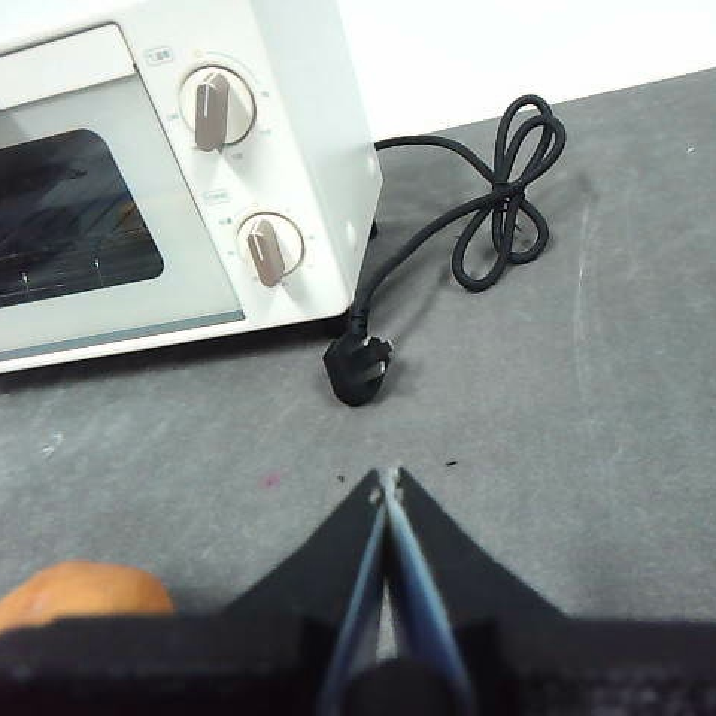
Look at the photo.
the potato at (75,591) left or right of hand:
left
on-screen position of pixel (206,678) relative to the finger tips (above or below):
below
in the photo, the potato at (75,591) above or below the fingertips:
below
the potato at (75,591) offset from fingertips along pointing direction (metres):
0.06
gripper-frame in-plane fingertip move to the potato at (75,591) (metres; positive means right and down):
(-0.10, 0.08)
